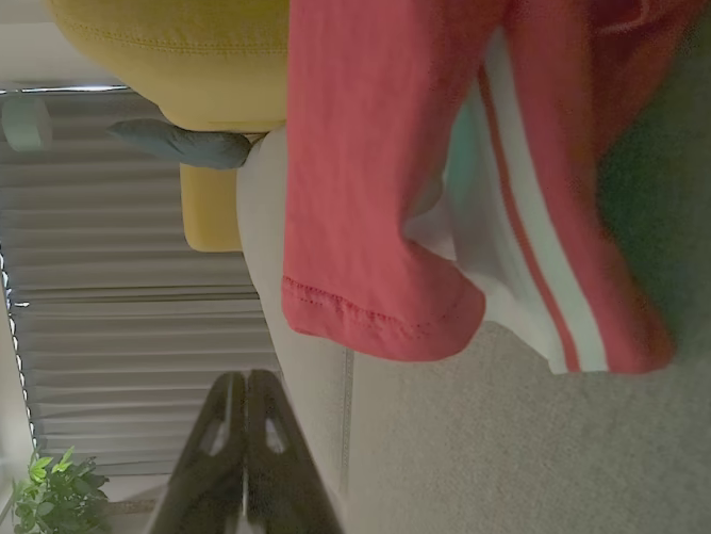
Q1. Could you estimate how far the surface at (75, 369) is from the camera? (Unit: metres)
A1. 3.765 m

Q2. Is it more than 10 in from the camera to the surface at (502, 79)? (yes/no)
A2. no

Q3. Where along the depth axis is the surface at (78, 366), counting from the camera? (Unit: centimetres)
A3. 376.2 cm

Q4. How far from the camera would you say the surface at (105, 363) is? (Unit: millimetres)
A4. 3811 mm

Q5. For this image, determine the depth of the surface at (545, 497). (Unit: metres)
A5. 0.192 m

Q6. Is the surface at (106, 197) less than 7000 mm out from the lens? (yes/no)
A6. yes

